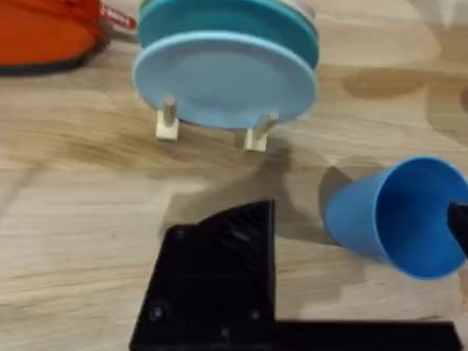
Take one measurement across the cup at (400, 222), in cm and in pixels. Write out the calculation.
Real span: about 7.1 cm
Opposite edges: (383, 262), (428, 157)
Span in pixels = sqrt((428 - 383)^2 + (262 - 157)^2) = 114 px
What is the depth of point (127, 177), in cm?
29.0
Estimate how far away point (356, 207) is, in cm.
25.8
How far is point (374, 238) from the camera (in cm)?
23.4
